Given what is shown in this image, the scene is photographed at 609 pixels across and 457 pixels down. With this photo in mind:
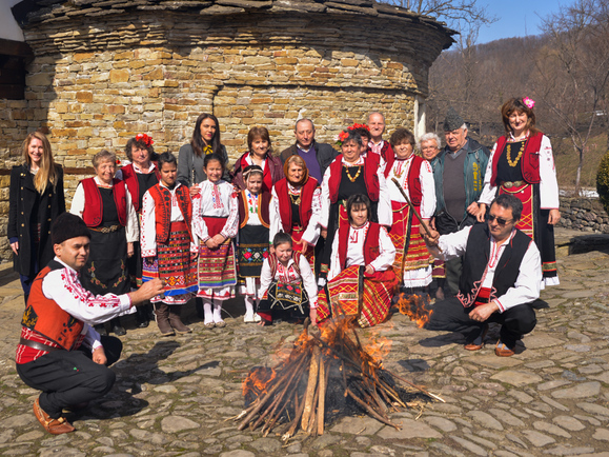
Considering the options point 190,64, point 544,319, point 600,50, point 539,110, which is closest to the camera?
point 544,319

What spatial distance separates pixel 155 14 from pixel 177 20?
33 cm

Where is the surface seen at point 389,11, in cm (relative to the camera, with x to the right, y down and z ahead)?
(143, -364, 893)

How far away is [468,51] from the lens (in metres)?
30.4

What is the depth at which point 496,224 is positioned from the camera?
424 cm

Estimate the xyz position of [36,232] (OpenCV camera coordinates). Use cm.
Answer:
(-279, 4, 551)

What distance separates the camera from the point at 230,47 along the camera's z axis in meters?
8.62

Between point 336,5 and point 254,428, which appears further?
point 336,5

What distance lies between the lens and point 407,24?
9298 mm

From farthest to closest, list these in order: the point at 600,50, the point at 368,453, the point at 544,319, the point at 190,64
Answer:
the point at 600,50
the point at 190,64
the point at 544,319
the point at 368,453

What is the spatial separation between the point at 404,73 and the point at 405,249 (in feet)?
16.3

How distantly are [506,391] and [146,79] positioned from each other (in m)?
6.96

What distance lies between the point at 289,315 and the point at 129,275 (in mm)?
1769

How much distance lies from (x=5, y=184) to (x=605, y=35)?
19850 mm

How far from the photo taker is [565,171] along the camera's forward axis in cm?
2594

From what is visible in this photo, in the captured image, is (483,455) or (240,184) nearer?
(483,455)

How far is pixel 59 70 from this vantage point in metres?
8.87

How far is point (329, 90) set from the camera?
30.0 feet

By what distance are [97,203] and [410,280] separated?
341cm

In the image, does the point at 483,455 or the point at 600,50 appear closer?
the point at 483,455

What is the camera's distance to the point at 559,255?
935 cm

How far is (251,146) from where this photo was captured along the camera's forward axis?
5940 millimetres

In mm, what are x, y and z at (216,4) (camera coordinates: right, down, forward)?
(-1365, -3453, 8215)
